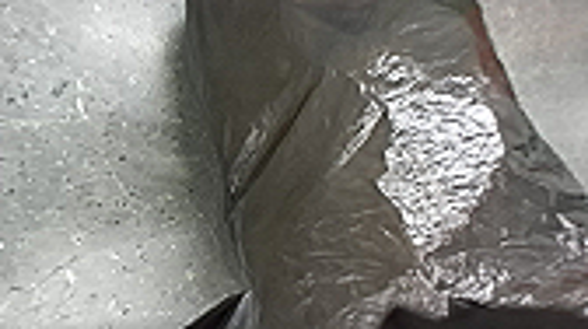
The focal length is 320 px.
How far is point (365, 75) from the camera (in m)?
0.164
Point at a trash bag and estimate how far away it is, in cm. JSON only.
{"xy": [407, 204], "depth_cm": 15.5}
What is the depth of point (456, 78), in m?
0.170
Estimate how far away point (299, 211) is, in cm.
16.7
